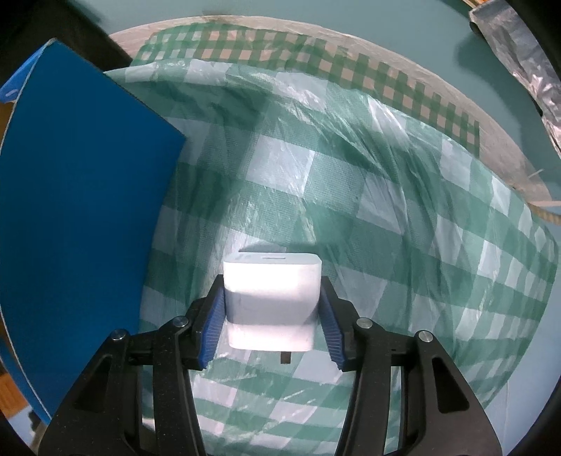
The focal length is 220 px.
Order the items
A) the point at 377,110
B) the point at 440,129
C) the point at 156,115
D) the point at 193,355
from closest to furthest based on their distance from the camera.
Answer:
the point at 193,355, the point at 156,115, the point at 377,110, the point at 440,129

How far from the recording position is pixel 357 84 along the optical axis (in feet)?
1.382

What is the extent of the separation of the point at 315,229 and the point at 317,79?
9.9cm

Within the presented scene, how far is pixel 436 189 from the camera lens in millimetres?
115

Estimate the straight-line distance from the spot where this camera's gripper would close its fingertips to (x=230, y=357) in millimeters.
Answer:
63

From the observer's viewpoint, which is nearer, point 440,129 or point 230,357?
point 230,357

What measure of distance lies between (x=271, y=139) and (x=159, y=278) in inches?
4.56

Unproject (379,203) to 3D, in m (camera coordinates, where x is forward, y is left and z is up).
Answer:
(0.119, -0.065, 0.014)

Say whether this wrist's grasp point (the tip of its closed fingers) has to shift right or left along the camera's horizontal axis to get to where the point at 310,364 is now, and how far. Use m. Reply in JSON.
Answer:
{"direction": "right", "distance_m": 0.026}

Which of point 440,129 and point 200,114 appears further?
point 440,129

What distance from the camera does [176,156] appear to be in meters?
0.123

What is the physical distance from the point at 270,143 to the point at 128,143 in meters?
0.079

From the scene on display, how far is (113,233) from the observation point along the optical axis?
8.6cm

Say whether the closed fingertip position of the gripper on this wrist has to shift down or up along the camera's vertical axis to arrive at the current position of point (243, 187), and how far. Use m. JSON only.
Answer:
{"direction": "up", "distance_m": 0.060}

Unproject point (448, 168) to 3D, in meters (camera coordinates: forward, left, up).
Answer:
(0.113, -0.127, 0.042)

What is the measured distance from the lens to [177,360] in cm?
5.4

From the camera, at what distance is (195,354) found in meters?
0.062

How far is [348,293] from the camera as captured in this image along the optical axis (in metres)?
0.123

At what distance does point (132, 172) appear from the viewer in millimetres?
87

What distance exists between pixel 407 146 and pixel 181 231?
0.513ft

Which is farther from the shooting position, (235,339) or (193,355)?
(235,339)

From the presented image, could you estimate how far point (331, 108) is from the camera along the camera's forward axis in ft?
0.383

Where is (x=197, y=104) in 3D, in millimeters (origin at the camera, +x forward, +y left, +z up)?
(122, 50, 82)

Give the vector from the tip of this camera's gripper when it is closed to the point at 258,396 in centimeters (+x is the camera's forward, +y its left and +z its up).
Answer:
(0.1, 1.2, -9.5)

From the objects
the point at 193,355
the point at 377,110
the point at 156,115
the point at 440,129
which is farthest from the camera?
the point at 440,129

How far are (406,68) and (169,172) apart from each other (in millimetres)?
636

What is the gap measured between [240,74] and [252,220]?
9.9 centimetres
